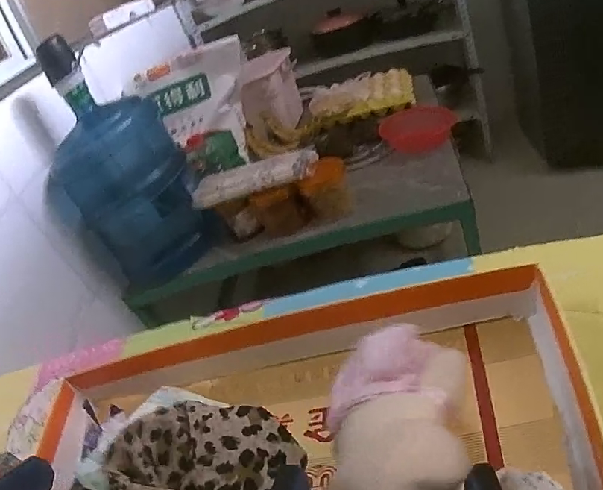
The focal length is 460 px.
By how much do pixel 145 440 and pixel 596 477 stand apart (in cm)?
15.7

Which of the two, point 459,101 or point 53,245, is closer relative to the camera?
point 53,245

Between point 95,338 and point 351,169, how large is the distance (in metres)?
0.682

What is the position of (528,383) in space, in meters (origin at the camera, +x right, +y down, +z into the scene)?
(0.099, 0.058, 0.176)

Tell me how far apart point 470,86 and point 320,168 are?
1193 millimetres

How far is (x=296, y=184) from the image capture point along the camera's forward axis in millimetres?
889

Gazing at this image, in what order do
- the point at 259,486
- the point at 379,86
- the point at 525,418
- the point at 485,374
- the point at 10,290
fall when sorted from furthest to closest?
the point at 379,86 → the point at 10,290 → the point at 485,374 → the point at 525,418 → the point at 259,486

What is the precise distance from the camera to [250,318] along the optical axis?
292 millimetres

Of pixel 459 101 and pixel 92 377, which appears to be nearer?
pixel 92 377

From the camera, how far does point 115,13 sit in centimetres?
124.7

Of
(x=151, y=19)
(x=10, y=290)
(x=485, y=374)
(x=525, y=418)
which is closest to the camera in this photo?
(x=525, y=418)

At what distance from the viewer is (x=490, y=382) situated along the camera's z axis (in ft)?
0.605

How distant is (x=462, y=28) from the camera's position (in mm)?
1542

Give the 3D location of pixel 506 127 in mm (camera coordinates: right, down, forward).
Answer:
(931, -604, 1986)

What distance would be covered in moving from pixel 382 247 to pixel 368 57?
78.2 cm

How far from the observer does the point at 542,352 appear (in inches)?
7.21

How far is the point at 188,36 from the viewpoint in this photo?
66.07 inches

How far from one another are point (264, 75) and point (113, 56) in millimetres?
466

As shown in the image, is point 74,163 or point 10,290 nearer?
point 10,290

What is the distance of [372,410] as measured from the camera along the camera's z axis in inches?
5.50

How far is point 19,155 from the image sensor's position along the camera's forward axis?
836 millimetres

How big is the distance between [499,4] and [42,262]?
6.158ft

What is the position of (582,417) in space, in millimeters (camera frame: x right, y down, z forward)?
(103, 60, 136)
